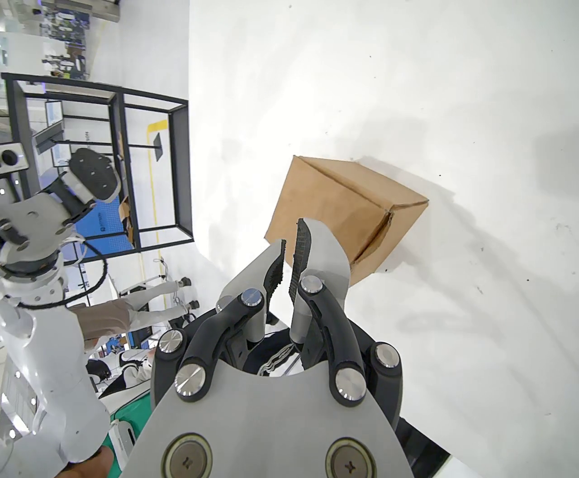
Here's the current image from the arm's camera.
closest to cam between the spot at (75, 423) and the spot at (50, 111)?
spot at (75, 423)
What is the true 3D distance from the spot at (226, 36) to the spot at (114, 269), in cm? Number only.
343.3
need distance the spot at (50, 111) to the spot at (200, 152)
Measure in cm. Number only.
319.3
Depth reading at the spot at (226, 36), in cm? Number only.
32.2
Would you say the spot at (200, 152) or the spot at (54, 197) is farther from the camera?
spot at (200, 152)
At what distance from the camera does the spot at (114, 269) appear, in cm? Number only.
291.9
Next, the distance between the spot at (83, 429) and the spot at (54, 197). Measure in cm. Number only.
42.2
